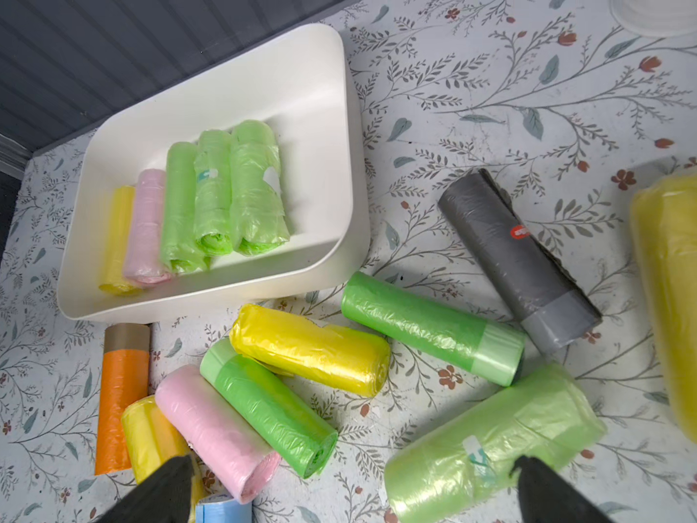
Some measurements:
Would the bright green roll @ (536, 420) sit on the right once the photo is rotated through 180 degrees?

No.

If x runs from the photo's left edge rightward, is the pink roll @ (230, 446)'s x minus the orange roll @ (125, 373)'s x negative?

No.

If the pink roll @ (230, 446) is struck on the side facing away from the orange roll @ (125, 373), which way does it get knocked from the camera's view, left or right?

Left.

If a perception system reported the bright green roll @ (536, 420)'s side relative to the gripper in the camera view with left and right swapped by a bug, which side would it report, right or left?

Left.

